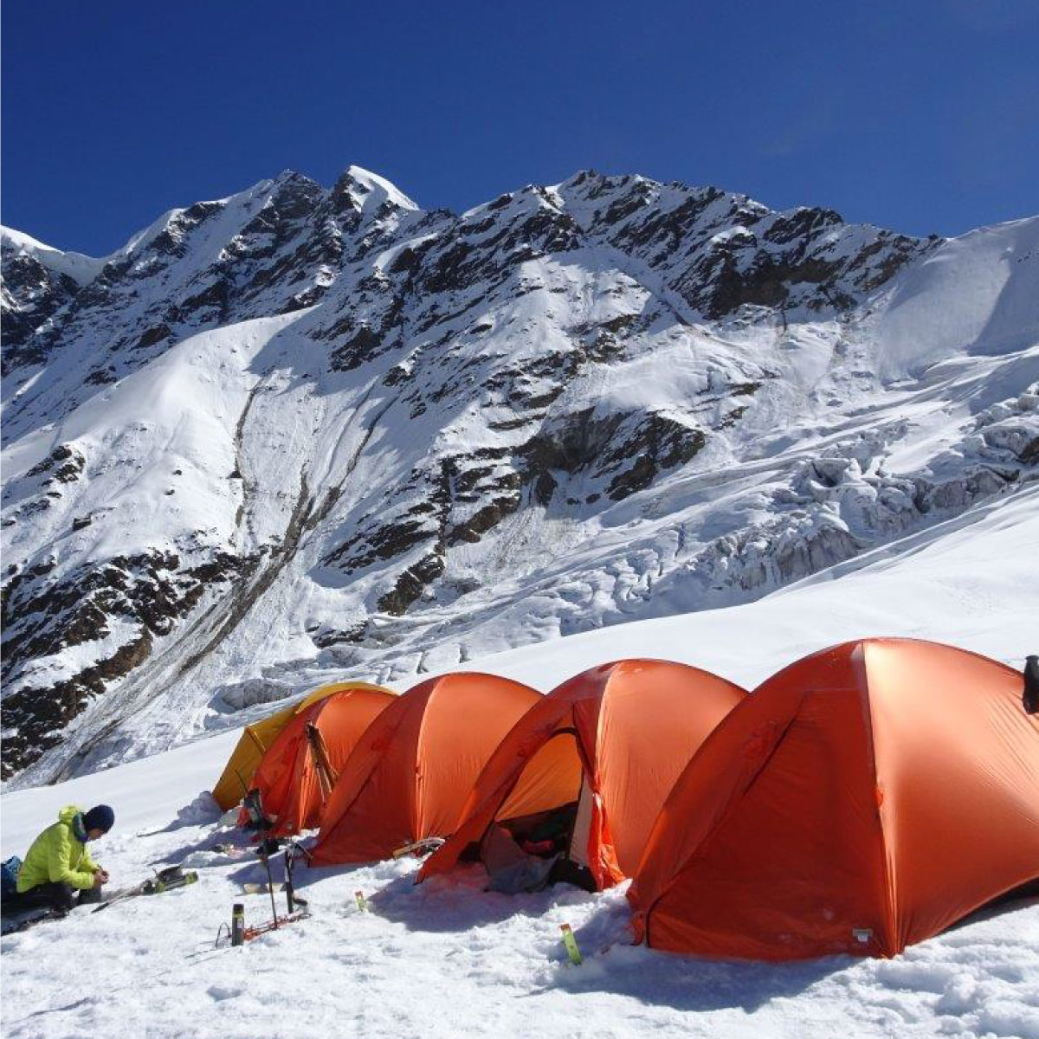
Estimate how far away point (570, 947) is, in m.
5.762
